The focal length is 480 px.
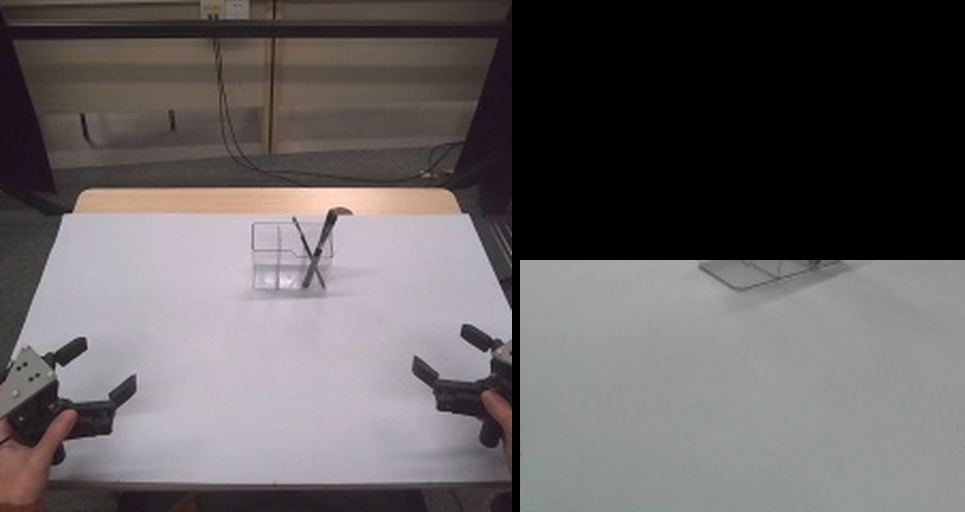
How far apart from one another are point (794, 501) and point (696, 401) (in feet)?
0.258

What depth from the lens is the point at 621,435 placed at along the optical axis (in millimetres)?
243

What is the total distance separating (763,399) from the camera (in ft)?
0.911

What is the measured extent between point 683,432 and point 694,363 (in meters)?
0.060

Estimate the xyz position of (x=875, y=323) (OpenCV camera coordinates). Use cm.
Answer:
(9.5, -4.6, 35.9)

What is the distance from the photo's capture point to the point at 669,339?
314 millimetres

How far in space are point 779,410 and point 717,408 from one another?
0.034 meters

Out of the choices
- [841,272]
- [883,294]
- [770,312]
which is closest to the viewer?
[770,312]

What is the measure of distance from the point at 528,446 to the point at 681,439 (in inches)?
2.93

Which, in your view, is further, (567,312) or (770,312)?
(770,312)

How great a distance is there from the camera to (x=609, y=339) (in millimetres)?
306

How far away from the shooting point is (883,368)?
1.032 ft

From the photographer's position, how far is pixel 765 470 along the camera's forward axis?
237 millimetres

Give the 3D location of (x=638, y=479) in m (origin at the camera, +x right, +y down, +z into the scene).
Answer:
(-0.048, 0.042, 0.223)

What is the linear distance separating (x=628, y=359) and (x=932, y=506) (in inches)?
7.11

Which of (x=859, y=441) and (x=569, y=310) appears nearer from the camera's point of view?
(x=859, y=441)

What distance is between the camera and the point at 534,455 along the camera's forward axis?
0.225 metres

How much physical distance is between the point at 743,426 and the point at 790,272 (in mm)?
189

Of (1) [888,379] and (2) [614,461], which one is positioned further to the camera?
(1) [888,379]

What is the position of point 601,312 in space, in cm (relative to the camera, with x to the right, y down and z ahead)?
(-10.0, -5.2, 33.1)

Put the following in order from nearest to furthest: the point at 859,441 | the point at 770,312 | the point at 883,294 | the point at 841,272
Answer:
1. the point at 859,441
2. the point at 770,312
3. the point at 883,294
4. the point at 841,272

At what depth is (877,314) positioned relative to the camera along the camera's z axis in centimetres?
37.0

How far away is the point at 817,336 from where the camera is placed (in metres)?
0.336
